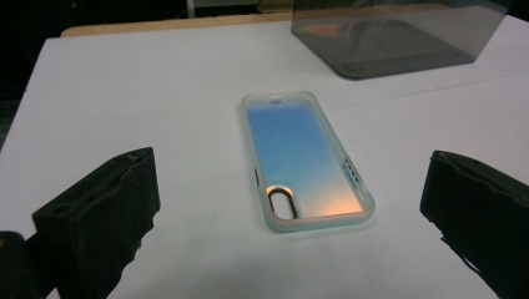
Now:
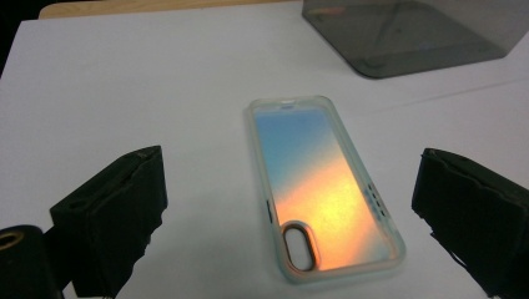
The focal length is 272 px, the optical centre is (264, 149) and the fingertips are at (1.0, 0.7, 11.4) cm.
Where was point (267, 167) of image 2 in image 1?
[257, 146]
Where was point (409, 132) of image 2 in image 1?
[385, 121]
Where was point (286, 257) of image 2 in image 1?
[270, 210]
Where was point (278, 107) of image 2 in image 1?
[268, 102]
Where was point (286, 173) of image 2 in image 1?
[273, 150]
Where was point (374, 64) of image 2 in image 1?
[354, 68]
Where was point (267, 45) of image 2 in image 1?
[259, 55]
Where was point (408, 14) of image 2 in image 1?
[388, 29]
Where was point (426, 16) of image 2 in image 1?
[404, 31]
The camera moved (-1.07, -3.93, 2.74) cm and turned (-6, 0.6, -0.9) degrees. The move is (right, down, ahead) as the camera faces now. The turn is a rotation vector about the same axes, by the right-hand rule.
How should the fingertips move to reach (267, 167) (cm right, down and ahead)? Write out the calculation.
Match in image 1: (257, 146)
Lens distortion: small
Corrected for the turn = (257, 146) rotated by (6, -0.6, 0.9) degrees = (254, 117)
Shift in y = 117 - 167 = -50 px
Pixels from centre = 117 - 149 = -32 px
Depth = (focal length · move down - pixels from centre · move ahead) / shift = (272 · (-3.93) - (-32) · 2.74) / (-50) = (-1068.96 - (-87.68)) / (-50) = -981.28 / (-50) = 19.6 cm
Right of the camera = (x - centre x) · depth / focal length = (267 - 264) · 19.6 / 272 = 0.2 cm
Down from the camera = (y - centre y) · depth / focal length = (167 - 149) · 19.6 / 272 = 1.3 cm
Offset = (right, down, depth) - fingertips = (0.2, 1.3, 19.6) - (1.0, 0.7, 11.4) = (-0.8, 0.6, 8.2) cm
Between the fingers? no
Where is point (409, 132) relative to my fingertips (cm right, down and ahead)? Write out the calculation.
Match in image 1: (385, 121)
Lens distortion: small
Corrected for the turn = (385, 121) rotated by (6, -0.6, 0.9) degrees = (384, 94)
Shift in y = 94 - 132 = -38 px
Pixels from centre = 94 - 149 = -55 px
Depth = (focal length · move down - pixels from centre · move ahead) / shift = (272 · (-3.93) - (-55) · 2.74) / (-38) = (-1068.96 - (-150.7)) / (-38) = -918.26 / (-38) = 24.2 cm
Right of the camera = (x - centre x) · depth / focal length = (409 - 264) · 24.2 / 272 = 12.9 cm
Down from the camera = (y - centre y) · depth / focal length = (132 - 149) · 24.2 / 272 = -1.5 cm
Offset = (right, down, depth) - fingertips = (12.9, -1.5, 24.2) - (1.0, 0.7, 11.4) = (11.9, -2.2, 12.8) cm
Between the fingers? no
